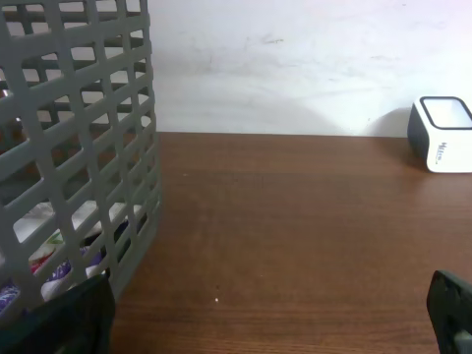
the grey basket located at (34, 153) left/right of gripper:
Left.
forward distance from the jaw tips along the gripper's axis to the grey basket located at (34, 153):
7.5 centimeters.
